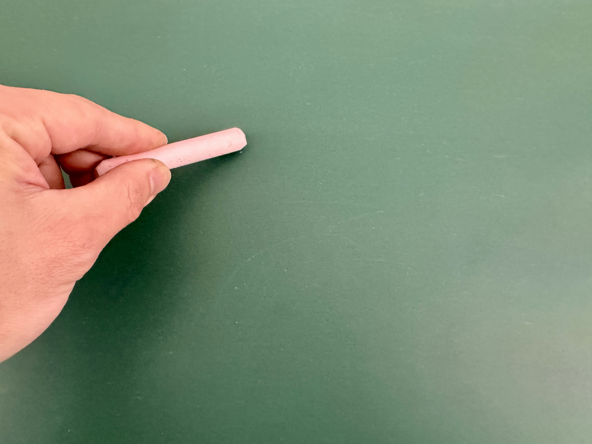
**The chalk stick at (185, 150) is how far from point (401, 120) (cm)?**
Just about 10.3 cm.

**What's the camera depth reading for the chalk stick at (185, 150) (cm)?**
I'd say 20.6 cm.

**Let me know the depth of point (116, 296). Measure in cm.**
That's 22.1 cm.

**How much distance separates the camera from point (155, 180) (cm)?**
The depth is 20.1 cm.

**Say the depth of point (287, 61). Measure in cm.**
22.5 cm from the camera.

**what depth is point (401, 120) at
Measure in cm.**
Looks like 22.1 cm.

